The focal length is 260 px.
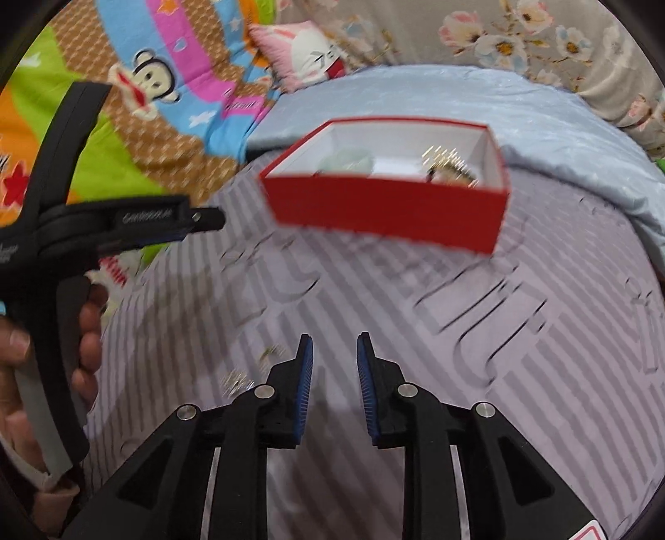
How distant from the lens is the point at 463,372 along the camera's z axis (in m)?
0.145

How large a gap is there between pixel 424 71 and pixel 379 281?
3.214 feet

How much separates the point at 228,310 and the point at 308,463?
146mm

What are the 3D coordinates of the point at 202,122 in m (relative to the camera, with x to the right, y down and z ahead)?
(-0.290, -0.347, 0.438)

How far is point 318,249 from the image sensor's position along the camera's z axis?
0.243 m

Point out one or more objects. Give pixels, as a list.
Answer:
- pink rabbit-face pillow [308,54]

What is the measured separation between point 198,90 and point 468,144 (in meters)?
0.638

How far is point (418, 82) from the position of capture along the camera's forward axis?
58.0 centimetres

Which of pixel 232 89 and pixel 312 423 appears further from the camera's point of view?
pixel 232 89

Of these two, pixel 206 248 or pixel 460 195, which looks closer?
pixel 460 195

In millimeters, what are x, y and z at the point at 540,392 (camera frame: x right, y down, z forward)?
(138, 75, 117)

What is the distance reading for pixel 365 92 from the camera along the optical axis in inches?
20.81

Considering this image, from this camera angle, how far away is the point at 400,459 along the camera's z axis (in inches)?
4.77

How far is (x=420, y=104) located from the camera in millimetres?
412

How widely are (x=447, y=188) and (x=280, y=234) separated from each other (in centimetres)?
17.5

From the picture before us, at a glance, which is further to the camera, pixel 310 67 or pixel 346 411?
pixel 310 67

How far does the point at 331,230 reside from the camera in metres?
0.255

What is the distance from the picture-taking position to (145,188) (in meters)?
0.343
